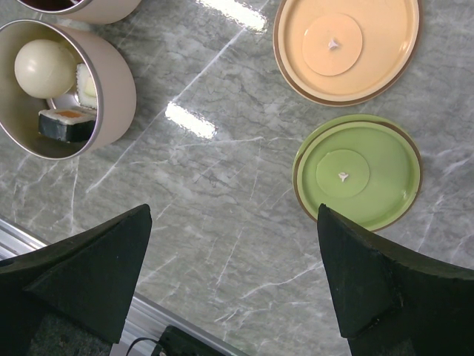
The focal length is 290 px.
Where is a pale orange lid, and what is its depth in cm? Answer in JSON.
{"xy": [346, 45], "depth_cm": 23.2}
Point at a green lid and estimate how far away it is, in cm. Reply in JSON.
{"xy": [358, 172], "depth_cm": 26.2}
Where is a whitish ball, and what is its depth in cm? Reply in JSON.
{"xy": [43, 67], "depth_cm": 25.9}
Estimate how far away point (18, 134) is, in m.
0.270
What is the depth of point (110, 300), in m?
0.106
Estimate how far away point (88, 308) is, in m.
0.091
